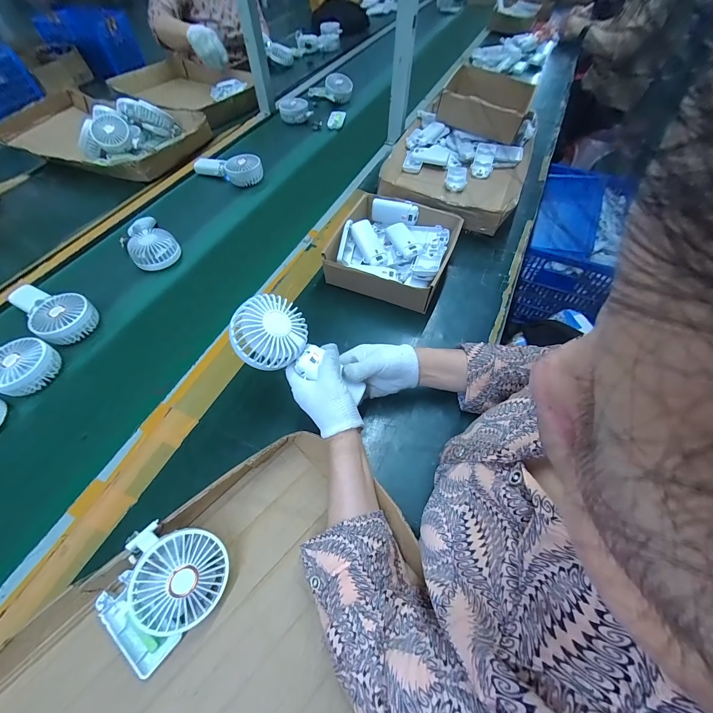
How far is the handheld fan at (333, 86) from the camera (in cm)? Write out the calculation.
Opposite edges: (308, 90), (353, 90)
True span ≈ 15.1 cm
Apparent span = 353 − 308 = 45 px
Focal length ≈ 320 px
Depth = focal length × true span ÷ apparent span = 320 × 15.1 ÷ 45 = 107.4 cm
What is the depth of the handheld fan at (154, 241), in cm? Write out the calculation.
Opposite edges: (131, 223), (170, 266)
True span ≈ 11.8 cm
Apparent span = √((170 − 131)² + (266 − 223)²) = 58 px
Depth = focal length × true span ÷ apparent span = 320 × 11.8 ÷ 58 = 65.1 cm
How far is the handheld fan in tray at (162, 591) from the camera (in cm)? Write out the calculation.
Opposite edges: (214, 534), (112, 639)
True span ≈ 15.2 cm
Apparent span = √((214 − 112)² + (639 − 534)²) = 146 px
Depth = focal length × true span ÷ apparent span = 320 × 15.2 ÷ 146 = 33.3 cm
